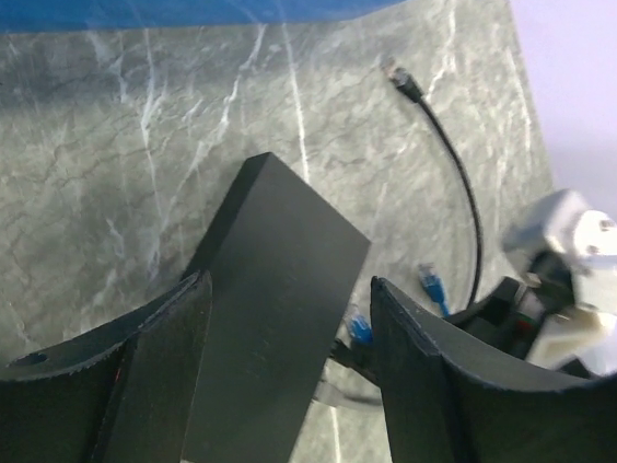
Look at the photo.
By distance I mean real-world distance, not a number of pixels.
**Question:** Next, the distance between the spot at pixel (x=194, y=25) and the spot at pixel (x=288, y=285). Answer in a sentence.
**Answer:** The straight-line distance between the spot at pixel (x=194, y=25) and the spot at pixel (x=288, y=285) is 155 mm.

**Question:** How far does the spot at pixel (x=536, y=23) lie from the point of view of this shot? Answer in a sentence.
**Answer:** Looking through the camera, the spot at pixel (x=536, y=23) is about 531 mm away.

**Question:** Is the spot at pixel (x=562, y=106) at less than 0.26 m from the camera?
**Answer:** No.

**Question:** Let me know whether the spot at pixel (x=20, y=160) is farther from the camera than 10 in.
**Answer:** No.

